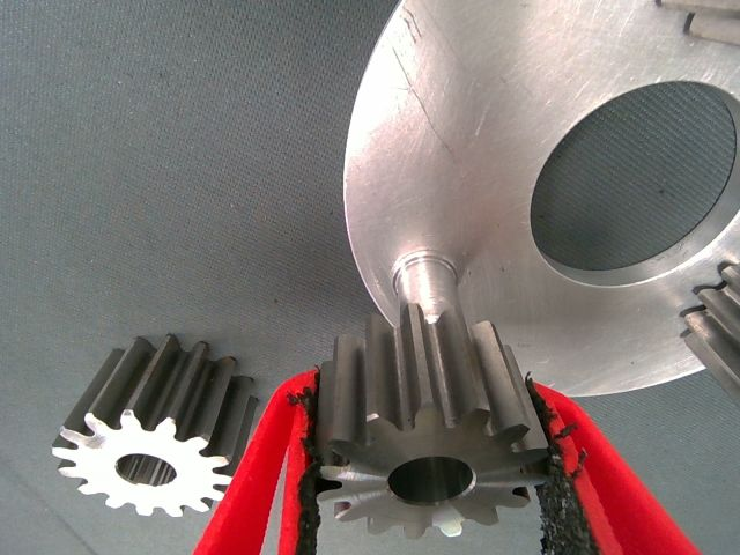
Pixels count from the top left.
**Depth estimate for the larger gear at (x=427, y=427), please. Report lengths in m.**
approx. 0.072 meters

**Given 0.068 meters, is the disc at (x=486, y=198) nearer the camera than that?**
no

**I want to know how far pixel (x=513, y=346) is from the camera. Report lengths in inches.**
approx. 5.2 inches

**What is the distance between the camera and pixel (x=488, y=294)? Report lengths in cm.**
approx. 12.1 centimeters

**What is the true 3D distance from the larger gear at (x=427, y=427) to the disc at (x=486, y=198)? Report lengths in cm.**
approx. 5.8 centimeters

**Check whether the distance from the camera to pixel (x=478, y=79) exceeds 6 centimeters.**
yes

